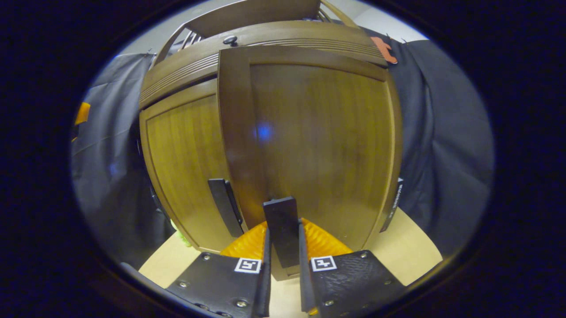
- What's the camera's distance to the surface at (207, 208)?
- Looks like 178 millimeters.
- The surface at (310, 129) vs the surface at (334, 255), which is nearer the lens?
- That would be the surface at (334, 255).
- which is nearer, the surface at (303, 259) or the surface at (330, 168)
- It's the surface at (303, 259).
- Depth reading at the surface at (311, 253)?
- It's roughly 74 millimeters from the lens.
